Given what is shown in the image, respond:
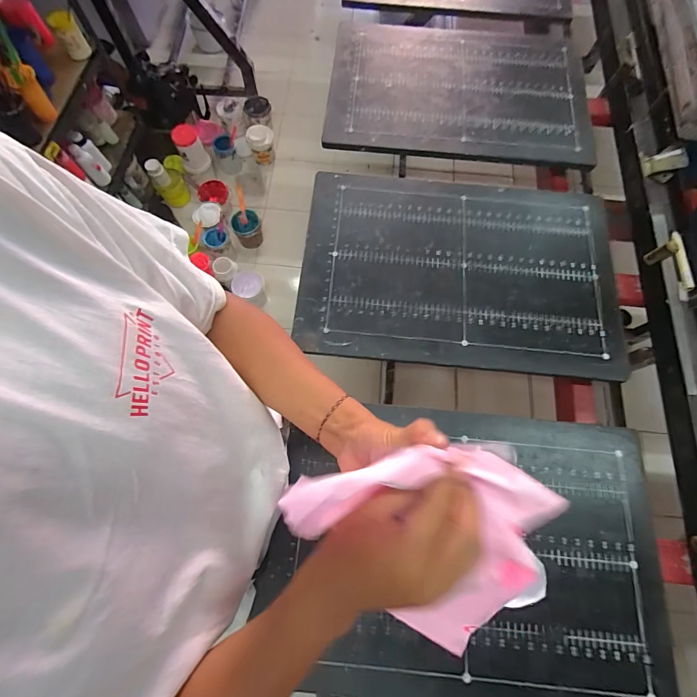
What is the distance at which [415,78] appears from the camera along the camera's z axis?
2.689 feet

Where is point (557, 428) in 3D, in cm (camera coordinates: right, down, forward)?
(34.6, 13.2, 59.7)

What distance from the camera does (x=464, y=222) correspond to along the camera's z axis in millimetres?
719

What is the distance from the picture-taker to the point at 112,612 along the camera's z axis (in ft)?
0.720

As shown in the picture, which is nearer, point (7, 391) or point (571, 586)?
point (7, 391)

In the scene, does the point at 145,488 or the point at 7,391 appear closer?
the point at 7,391

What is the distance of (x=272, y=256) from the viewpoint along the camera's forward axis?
5.244 feet

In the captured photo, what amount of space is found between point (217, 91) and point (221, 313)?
184.8 cm

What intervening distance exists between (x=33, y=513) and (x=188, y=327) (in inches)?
6.20

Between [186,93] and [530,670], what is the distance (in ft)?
6.707

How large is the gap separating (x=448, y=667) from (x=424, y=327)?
19.55 inches

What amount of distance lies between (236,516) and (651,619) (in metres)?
0.605

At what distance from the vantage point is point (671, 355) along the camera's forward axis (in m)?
0.640

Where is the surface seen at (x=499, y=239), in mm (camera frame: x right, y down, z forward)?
(295, -213, 702)

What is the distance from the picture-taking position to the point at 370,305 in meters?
0.659

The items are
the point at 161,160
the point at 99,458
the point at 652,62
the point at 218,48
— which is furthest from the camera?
the point at 218,48

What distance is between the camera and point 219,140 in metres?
1.572

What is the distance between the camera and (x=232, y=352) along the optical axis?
37.3 cm

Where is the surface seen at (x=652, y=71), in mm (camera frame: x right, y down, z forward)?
(718, -653, 849)

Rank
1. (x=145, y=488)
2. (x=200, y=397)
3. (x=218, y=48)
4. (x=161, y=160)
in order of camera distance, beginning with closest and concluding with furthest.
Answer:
(x=145, y=488) → (x=200, y=397) → (x=161, y=160) → (x=218, y=48)

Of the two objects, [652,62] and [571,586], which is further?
[652,62]

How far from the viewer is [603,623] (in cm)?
50.6

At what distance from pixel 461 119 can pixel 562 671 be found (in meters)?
0.978
